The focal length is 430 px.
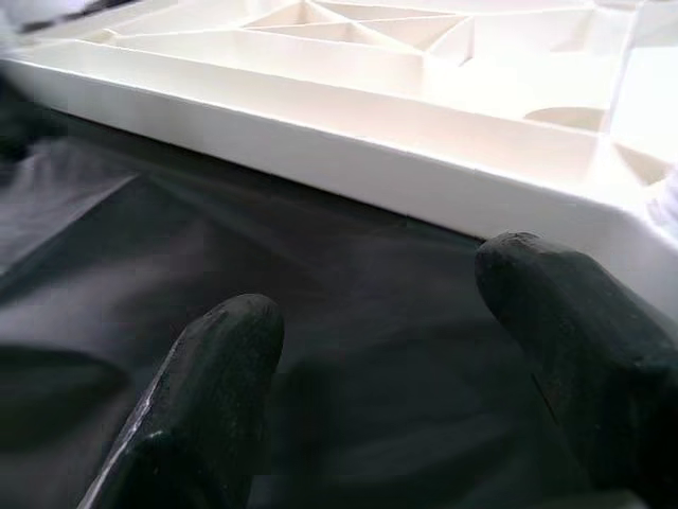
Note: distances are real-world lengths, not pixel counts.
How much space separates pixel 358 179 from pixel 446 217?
3.4 cm

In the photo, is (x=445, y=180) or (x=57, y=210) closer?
(x=445, y=180)

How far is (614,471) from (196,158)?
0.631 ft

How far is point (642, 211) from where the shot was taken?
10.0 cm

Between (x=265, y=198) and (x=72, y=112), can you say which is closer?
(x=265, y=198)

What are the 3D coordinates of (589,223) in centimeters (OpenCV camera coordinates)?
(6.3, -0.7, 10.8)

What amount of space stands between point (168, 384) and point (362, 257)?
8.6cm

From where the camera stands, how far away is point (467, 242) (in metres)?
0.136

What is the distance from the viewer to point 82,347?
13.2 centimetres

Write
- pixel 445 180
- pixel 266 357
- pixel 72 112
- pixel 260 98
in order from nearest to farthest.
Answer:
1. pixel 266 357
2. pixel 445 180
3. pixel 260 98
4. pixel 72 112

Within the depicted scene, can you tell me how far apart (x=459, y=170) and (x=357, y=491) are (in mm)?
86

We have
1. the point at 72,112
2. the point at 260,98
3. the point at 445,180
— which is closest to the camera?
the point at 445,180

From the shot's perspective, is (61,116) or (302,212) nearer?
(302,212)

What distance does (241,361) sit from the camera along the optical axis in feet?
0.244

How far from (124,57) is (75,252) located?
0.107m

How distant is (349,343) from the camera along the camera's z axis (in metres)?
0.118

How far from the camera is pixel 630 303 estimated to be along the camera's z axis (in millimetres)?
64

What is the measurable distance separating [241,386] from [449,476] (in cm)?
5.4

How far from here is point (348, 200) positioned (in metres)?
0.158

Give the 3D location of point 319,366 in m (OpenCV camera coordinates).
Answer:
(-0.005, 0.031, 0.115)

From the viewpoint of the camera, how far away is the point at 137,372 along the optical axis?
0.125m

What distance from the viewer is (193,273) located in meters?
0.153

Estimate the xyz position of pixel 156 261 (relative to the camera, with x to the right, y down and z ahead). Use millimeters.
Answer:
(-69, 4, 161)
